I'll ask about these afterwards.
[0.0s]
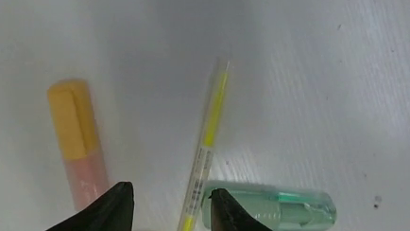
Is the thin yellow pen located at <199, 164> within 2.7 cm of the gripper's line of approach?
Nope.
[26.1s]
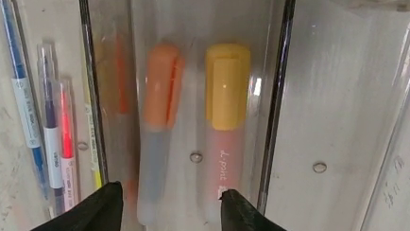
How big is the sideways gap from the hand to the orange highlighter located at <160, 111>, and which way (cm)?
Seen from the wrist camera, the orange highlighter located at <160, 111> is offset from the fingertips by 0.9 cm to the left.
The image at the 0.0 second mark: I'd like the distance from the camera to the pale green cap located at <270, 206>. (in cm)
The pale green cap located at <270, 206> appears at a camera distance of 23.2 cm.
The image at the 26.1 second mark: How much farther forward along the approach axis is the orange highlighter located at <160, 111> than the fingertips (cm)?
Looking down the gripper's axis, the fingertips are behind the orange highlighter located at <160, 111> by 7.3 cm.
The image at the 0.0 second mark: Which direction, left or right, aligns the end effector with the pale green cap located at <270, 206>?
With the gripper as reference, the pale green cap located at <270, 206> sits to the right.
